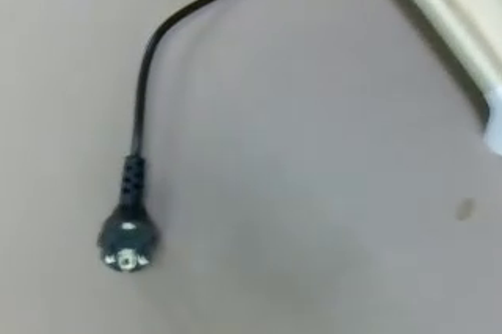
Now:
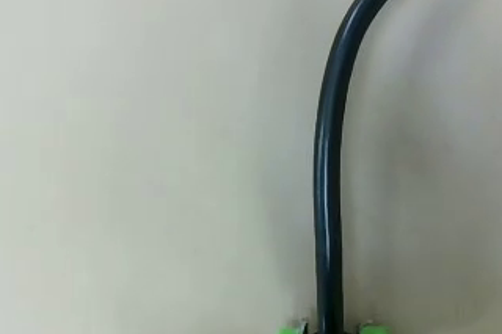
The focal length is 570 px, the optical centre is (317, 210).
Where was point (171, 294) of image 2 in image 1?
[69, 155]
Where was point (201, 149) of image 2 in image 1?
[88, 91]
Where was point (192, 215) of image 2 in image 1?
[82, 119]
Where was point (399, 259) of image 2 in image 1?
[166, 133]
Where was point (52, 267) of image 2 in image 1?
[11, 148]
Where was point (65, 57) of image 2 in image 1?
[30, 52]
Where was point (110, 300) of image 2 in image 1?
[39, 161]
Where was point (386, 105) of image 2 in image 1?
[164, 73]
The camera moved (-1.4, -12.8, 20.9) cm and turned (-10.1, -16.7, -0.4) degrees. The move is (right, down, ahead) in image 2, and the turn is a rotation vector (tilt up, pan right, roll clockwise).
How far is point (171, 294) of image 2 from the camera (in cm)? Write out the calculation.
Same point in image 1: (69, 155)
Lens distortion: too large to triangulate
Estimated depth ~ 16.7 cm
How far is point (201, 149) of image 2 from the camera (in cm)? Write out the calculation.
Same point in image 1: (88, 91)
Lens distortion: too large to triangulate
Estimated depth ~ 15.9 cm
